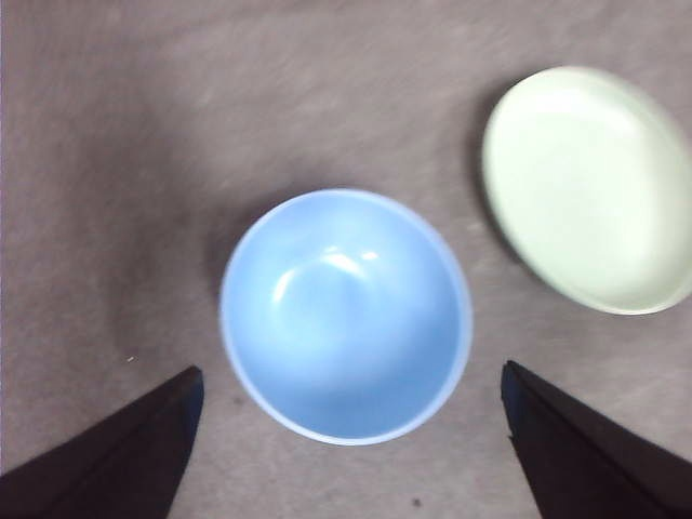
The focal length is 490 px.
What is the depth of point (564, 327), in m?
0.36
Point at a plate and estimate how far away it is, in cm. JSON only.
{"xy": [594, 187], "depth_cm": 39.9}
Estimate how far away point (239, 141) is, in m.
0.33
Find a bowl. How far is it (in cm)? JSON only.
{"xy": [346, 314], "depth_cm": 30.8}
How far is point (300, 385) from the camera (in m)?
0.28
